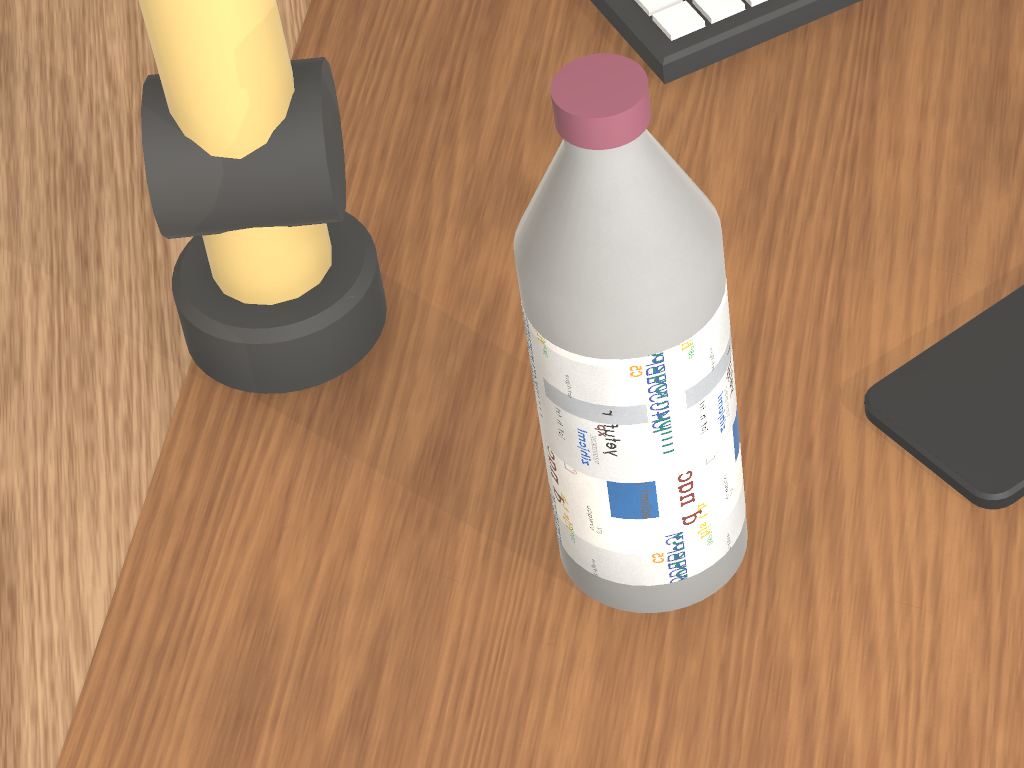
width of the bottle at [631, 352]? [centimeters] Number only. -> 6.6
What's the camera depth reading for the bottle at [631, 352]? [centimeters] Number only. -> 96.3
